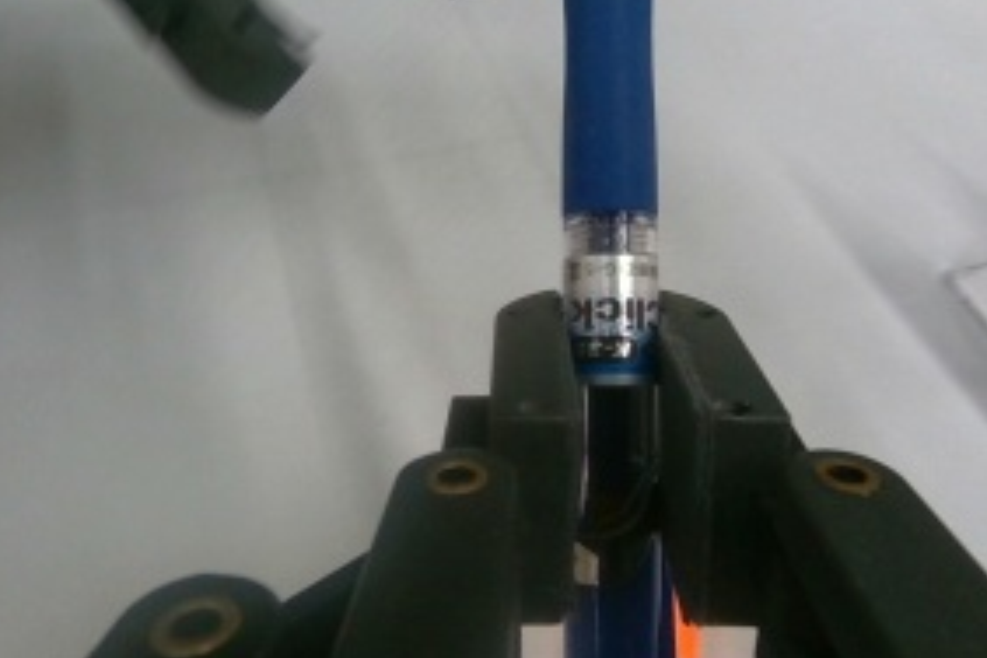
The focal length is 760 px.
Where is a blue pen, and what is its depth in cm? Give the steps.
Pixel: (610, 124)
Opposite edges: (572, 315), (659, 314)
Apparent size = √((659 − 572)² + (315 − 314)²) = 87 px
Real size ≈ 1.0 cm
Distance from the camera = focal length × real size / apparent size = 760 × 1.0 / 87 = 8.7 cm
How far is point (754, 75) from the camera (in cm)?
31.3
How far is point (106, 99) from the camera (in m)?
0.266
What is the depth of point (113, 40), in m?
0.285
